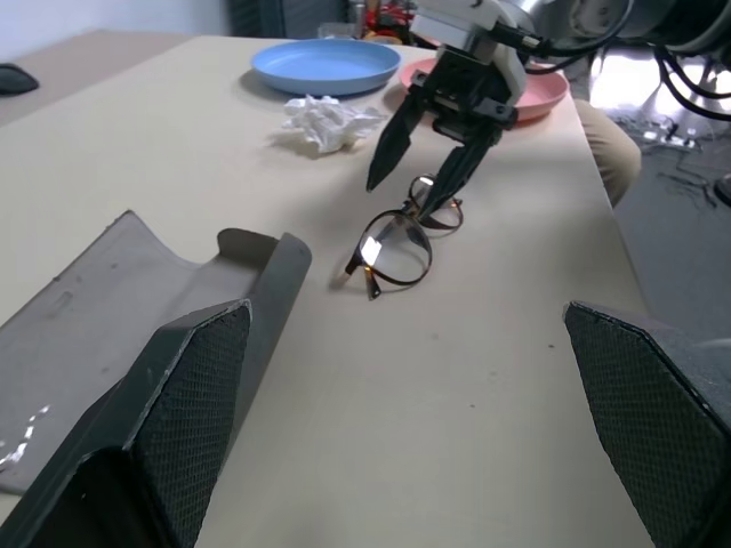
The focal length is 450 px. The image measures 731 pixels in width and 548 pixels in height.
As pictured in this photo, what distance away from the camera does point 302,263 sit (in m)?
0.253

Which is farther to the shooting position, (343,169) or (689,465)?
(343,169)

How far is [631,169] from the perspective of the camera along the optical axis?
3.259 feet

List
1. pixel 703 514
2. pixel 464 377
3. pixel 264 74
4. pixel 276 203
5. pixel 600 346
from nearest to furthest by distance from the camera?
pixel 703 514, pixel 600 346, pixel 464 377, pixel 276 203, pixel 264 74

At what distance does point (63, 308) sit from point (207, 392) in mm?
227

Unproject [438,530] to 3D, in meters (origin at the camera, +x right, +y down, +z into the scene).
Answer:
(0.027, 0.094, 0.167)

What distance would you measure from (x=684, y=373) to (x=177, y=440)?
0.074 metres

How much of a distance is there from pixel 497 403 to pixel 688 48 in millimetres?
294

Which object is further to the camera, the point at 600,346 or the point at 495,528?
the point at 495,528

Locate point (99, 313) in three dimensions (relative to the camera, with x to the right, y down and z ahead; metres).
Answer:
(-0.150, 0.020, 0.252)

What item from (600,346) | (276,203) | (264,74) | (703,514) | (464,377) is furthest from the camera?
(264,74)

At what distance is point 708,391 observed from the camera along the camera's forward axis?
0.061 metres

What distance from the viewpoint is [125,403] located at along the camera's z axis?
0.061 metres

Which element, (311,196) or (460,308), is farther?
(311,196)

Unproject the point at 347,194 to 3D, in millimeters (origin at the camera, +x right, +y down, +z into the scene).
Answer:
(-14, -64, 352)

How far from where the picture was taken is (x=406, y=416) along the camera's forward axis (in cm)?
20.4

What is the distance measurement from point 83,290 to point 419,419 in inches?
8.16

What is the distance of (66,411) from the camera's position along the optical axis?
20.8 cm

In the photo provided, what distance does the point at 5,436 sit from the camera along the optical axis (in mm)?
199

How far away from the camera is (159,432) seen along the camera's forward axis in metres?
0.061

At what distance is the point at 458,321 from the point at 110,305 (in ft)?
0.649

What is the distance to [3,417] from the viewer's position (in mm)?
206

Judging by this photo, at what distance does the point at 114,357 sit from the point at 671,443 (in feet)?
0.790
